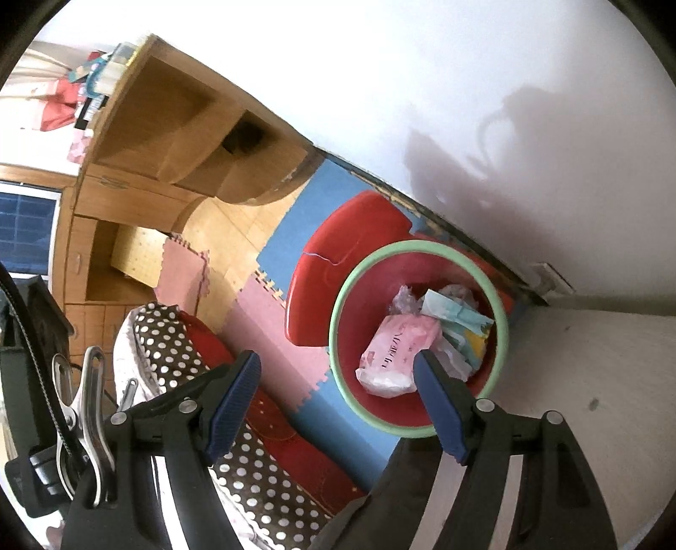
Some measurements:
Of the spot at (428, 109) and the spot at (124, 346), which has the smaller depth? The spot at (428, 109).
Who's farther from the camera here, the spot at (237, 178) or the spot at (466, 264)? The spot at (237, 178).
Could you estimate how far the spot at (551, 201) is from the camera? 19.6 centimeters.
Range to the spot at (312, 139)? 78.4 centimeters.
Are the camera and the spot at (275, 357) less than 200 centimeters apart? Return a boolean. True
how far away is the spot at (237, 178) from the spot at (428, 109) 102.4 centimeters.
